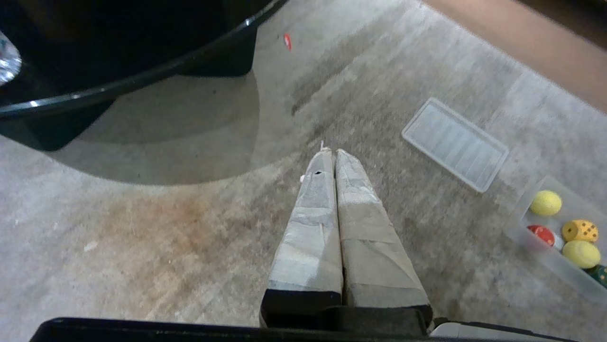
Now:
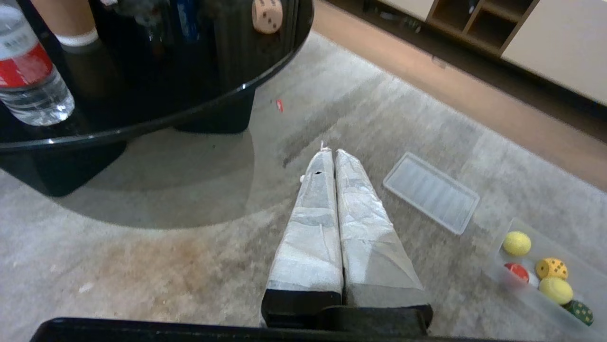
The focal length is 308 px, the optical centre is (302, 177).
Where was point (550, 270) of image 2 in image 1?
[578, 232]
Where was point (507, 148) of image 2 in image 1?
[547, 92]
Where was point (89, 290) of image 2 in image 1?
[94, 249]
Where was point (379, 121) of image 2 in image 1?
[401, 59]
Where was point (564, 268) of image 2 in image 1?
[595, 231]
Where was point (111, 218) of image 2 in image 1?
[109, 174]
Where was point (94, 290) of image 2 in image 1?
[99, 249]
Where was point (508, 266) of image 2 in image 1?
[532, 228]
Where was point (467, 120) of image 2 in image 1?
[504, 58]
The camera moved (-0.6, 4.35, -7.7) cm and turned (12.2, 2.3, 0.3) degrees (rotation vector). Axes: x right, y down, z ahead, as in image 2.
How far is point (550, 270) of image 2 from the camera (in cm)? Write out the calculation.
Same point in image 1: (578, 232)
Lens distortion: small
With the camera's turn undone = (578, 232) rotated by (-12.2, -2.3, -0.3) degrees = (573, 299)
Disparity in y = 299 - 270 = 29 px
Pixels from centre = 299 - 177 = 122 px
Depth = (focal length * move down - pixels from centre * move ahead) / disparity = (308 * 4.35 - 122 * (-7.7)) / 29 = (1339.8 - (-939.4)) / 29 = 2279.2 / 29 = 78.6 cm
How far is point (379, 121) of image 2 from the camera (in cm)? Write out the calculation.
Same point in image 1: (401, 59)
Lens distortion: small
With the camera's turn undone = (401, 59) rotated by (-12.2, -2.3, -0.3) degrees = (382, 130)
Disparity in y = 130 - 121 = 9 px, too small to triangulate
Depth by eye ≈ 112.7 cm
